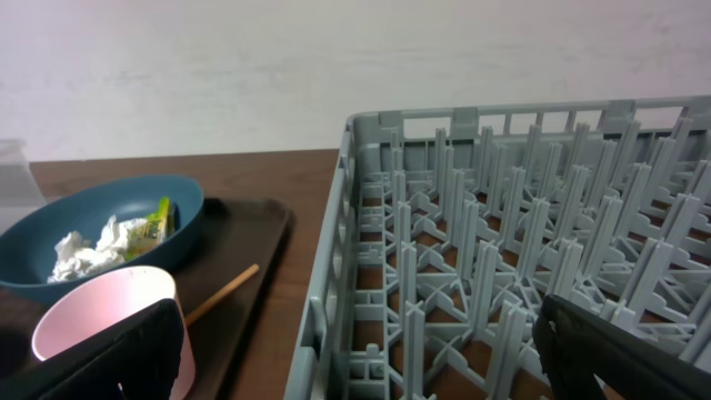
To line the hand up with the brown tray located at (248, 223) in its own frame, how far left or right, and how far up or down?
It's 5.1 in left and 5.5 in down.
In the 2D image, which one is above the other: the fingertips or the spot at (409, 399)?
The fingertips appear above the spot at (409, 399) in the 2D image.
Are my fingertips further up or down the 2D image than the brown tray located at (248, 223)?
In the 2D image, the fingertips appear further down.
